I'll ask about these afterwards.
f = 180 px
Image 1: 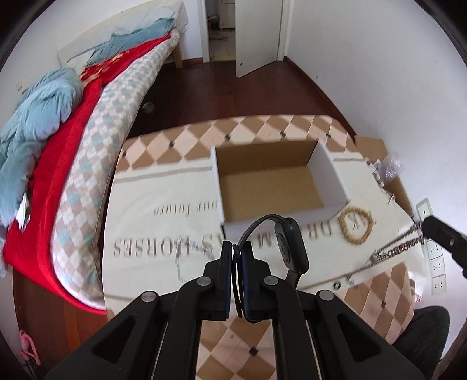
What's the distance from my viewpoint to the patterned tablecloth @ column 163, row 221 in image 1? 11.0 inches from the camera.
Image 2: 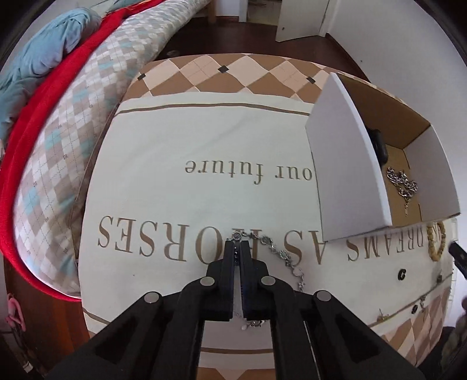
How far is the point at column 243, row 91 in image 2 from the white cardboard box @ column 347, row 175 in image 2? About 5.9 inches apart.
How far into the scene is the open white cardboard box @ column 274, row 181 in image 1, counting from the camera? 12.3 inches or so.
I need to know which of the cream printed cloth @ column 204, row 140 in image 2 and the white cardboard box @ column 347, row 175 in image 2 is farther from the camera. the cream printed cloth
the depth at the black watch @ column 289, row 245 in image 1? 4.2 inches or so.
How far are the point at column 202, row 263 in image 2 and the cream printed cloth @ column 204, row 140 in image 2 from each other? It comes to 4.2 inches.
